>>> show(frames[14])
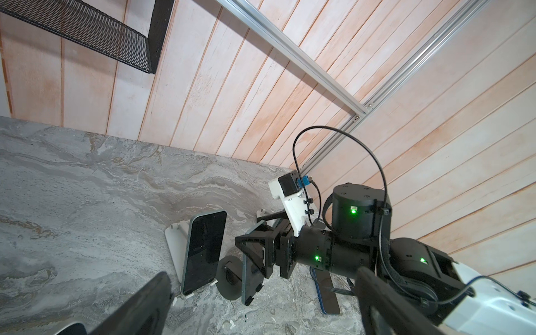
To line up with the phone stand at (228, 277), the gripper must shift left.
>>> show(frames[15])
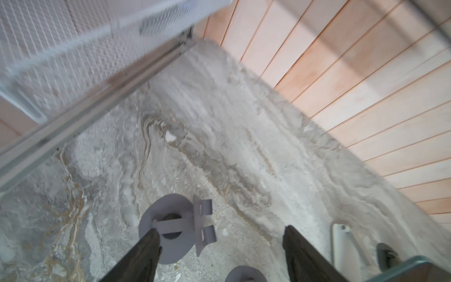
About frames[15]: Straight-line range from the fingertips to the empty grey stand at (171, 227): 171 millimetres.
